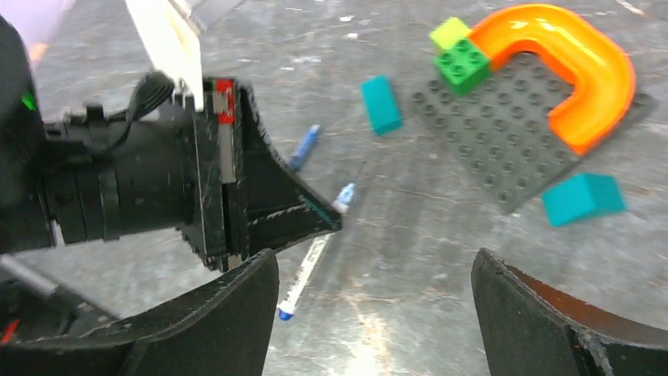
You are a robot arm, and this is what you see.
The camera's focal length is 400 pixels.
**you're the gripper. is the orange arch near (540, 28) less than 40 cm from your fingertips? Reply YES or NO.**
YES

